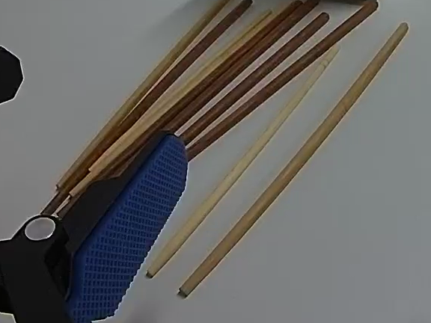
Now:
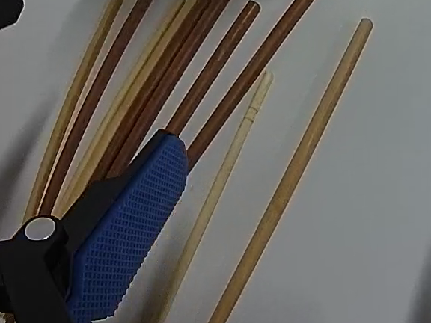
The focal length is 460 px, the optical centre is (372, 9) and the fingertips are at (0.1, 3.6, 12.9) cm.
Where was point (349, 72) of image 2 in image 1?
[387, 57]
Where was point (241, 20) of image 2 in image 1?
[314, 23]
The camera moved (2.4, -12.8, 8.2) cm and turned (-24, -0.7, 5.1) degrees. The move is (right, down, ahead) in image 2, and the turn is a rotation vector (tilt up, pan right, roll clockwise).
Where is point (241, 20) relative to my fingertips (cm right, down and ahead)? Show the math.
Match in image 1: (314, 23)
Lens distortion: small
Without the rotation = (314, 23) rotated by (24, 0.7, -5.1) degrees = (308, -173)
Parallax in y = -173 - 20 = -193 px
Pixels from centre = -173 - 9 = -182 px
Depth = (focal length · move down - pixels from centre · move ahead) / parallax = (460 · (-12.8) - (-182) · 8.2) / (-193) = (-5888 - (-1492.4)) / (-193) = -4395.6 / (-193) = 22.8 cm
Right of the camera ≈ -6.7 cm
Down from the camera ≈ 0.6 cm
From the fingertips = (right, down, depth) - fingertips = (-6.7, 0.6, 22.8) - (0.1, 3.6, 12.9) = (-6.8, -3.0, 9.9) cm
Is that point where the fingertips would close? no
